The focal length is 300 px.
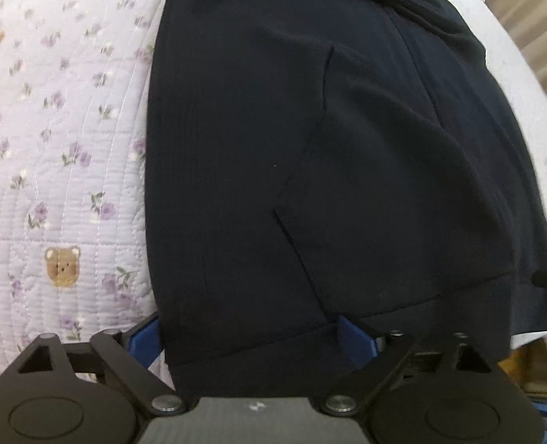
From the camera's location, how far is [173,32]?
17.9 cm

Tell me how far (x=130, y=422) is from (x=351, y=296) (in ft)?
0.487

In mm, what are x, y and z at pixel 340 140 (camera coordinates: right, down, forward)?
(47, -58, 198)

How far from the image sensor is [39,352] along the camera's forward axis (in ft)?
0.221

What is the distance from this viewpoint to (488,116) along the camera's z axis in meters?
0.296

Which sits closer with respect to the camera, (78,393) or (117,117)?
(78,393)

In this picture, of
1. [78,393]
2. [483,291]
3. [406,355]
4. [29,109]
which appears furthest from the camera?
[483,291]

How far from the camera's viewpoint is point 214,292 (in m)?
0.152

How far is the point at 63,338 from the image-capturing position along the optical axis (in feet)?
0.406

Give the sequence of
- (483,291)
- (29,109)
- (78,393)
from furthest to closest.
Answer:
(483,291) > (29,109) > (78,393)

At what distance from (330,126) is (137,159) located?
5.09 inches

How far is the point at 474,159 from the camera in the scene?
0.258 meters

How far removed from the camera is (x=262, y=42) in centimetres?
19.7

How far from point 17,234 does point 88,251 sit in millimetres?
51

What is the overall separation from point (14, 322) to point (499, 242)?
15.35 inches

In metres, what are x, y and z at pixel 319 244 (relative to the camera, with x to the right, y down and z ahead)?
(0.028, 0.014, 0.178)

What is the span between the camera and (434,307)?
18.5cm

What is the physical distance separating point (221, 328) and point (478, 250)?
220mm

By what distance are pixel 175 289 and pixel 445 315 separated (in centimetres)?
18.8

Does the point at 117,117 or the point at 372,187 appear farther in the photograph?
the point at 372,187

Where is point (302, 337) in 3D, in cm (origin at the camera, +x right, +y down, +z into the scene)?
(1.7, 6.4, 15.5)

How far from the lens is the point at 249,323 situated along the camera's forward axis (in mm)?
151

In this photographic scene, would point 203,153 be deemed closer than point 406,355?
No
